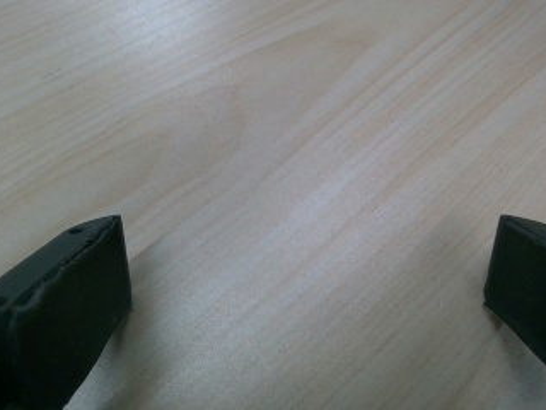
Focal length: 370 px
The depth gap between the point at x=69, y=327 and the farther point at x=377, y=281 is 4.0 centimetres.
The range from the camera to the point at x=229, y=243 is 10.7 centimetres.
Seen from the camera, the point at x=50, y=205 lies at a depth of 11.1 centimetres.
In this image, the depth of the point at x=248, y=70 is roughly 13.6 centimetres.
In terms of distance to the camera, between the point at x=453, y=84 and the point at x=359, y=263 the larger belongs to the point at x=453, y=84.
